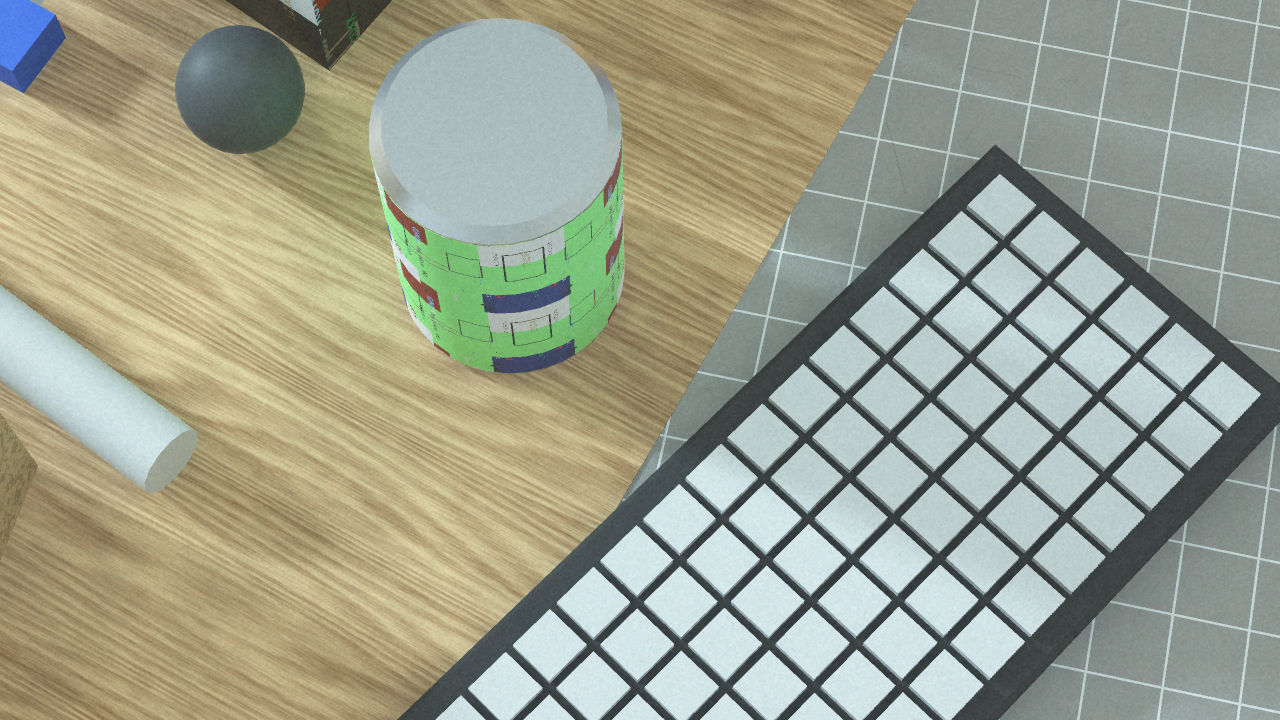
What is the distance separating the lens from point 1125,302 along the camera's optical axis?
77.8cm

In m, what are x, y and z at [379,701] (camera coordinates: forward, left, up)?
(0.747, 0.081, -0.106)

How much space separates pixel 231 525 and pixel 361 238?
107 millimetres

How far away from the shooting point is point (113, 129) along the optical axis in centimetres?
82.0

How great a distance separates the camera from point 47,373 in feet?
2.494

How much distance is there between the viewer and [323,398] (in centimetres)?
78.4

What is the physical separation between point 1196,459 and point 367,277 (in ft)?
0.905

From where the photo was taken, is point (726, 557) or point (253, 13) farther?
point (253, 13)

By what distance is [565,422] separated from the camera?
2.562 ft

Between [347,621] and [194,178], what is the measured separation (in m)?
0.166

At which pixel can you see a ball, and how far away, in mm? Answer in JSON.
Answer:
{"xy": [239, 89], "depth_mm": 780}

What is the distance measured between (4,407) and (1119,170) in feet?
1.246

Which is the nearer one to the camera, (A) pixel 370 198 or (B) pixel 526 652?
(B) pixel 526 652

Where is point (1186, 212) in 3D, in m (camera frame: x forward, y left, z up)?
(0.809, -0.184, 0.050)

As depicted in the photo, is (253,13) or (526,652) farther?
(253,13)

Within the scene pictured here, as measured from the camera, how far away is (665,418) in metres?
0.781

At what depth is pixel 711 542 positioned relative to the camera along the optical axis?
0.748 m

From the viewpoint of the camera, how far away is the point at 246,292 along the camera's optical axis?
79.8 cm
